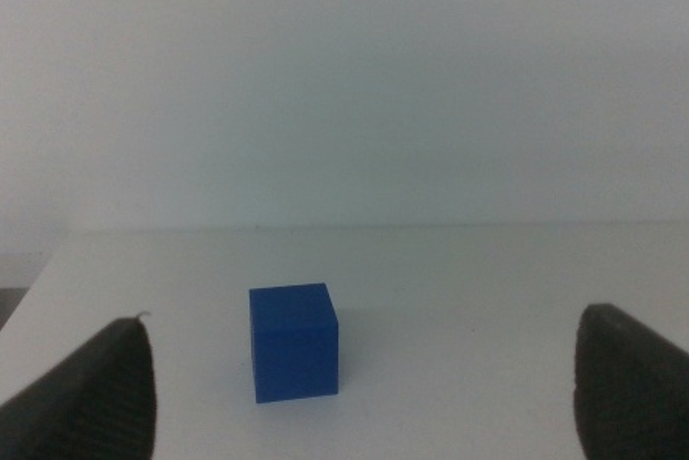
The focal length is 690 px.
Prompt: I need to line up with the blue cube. How far sideways? Answer in cm. A rough figure will do. Use a full sentence.
Response: Lining my fingers up with the blue cube takes a sideways move of 3 centimetres left.

